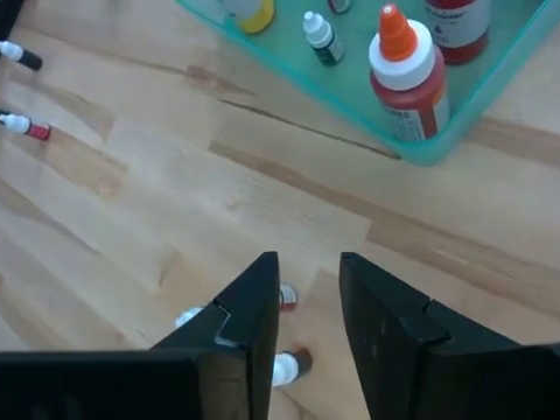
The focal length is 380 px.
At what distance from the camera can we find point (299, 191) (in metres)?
0.281

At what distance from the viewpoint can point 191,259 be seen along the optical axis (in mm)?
313

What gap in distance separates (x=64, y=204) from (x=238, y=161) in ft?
0.706

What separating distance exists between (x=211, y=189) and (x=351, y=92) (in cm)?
13.5

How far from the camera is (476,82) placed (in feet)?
0.785

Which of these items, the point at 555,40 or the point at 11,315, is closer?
the point at 555,40

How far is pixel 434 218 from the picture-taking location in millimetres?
236

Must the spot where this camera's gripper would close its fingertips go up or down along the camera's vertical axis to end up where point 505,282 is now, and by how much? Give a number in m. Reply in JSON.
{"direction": "down", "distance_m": 0.023}

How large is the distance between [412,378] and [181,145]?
1.013 feet

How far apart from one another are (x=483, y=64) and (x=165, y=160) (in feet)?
0.857

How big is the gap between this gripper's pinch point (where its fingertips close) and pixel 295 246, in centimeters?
16.6

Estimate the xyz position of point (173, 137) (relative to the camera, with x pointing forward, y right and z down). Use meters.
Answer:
(0.347, -0.097, -0.066)

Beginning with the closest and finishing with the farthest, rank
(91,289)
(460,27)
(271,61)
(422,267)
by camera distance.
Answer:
(460,27) < (422,267) < (271,61) < (91,289)

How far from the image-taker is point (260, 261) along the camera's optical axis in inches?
3.99

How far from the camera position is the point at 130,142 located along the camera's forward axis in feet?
1.216

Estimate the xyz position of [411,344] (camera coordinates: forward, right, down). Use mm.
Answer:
(65, 23, 23)

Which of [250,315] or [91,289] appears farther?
[91,289]

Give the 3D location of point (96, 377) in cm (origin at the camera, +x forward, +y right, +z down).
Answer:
(3.6, -1.7, 1.6)

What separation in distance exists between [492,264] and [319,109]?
0.157 metres

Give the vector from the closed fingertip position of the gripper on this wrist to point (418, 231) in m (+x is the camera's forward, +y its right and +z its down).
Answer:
(0.130, 0.076, -0.005)

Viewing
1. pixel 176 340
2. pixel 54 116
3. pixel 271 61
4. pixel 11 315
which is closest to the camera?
pixel 176 340

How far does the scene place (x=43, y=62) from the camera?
468 millimetres

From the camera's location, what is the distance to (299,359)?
0.792ft

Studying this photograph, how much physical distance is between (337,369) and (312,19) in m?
0.229

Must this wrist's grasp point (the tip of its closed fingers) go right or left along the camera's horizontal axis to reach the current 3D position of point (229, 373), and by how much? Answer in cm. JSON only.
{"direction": "left", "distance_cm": 1.7}

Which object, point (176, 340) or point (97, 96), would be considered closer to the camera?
point (176, 340)

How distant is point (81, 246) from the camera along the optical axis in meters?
0.376
